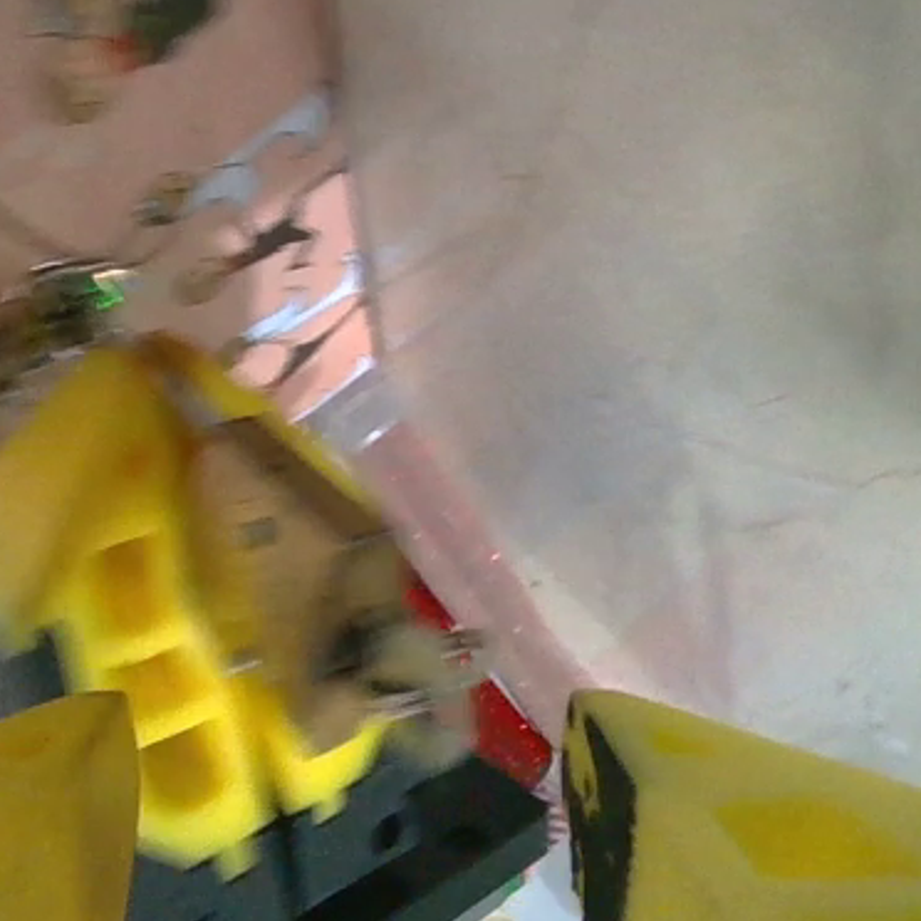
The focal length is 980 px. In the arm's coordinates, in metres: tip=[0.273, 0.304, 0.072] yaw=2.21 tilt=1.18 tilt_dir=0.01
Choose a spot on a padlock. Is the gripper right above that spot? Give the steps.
Padlock: pixel (313, 602)
Going straight down, the gripper lands at: (795, 397)
Offset right in the picture: about -0.013 m
Offset up in the picture: about -0.004 m
Picture right, in the arm's axes = (cos(yaw), sin(yaw)) = (cos(2.21), sin(2.21)) = (-0.597, 0.803)
Picture up, in the arm's axes = (-sin(yaw), cos(yaw)) = (-0.803, -0.597)
Move = offset right * picture right + offset up * picture up = -0.013 * (-0.597, 0.803) + (-0.004) * (-0.803, -0.597) = (0.011, -0.008) m
Target = tip + move = (0.273, 0.304) + (0.011, -0.008) = (0.284, 0.296) m
Distance to move = sqrt(0.011^2 + (-0.008)^2) = 0.014 m
Lined up (within 0.02 m)? 0.014 < 0.02, so yes
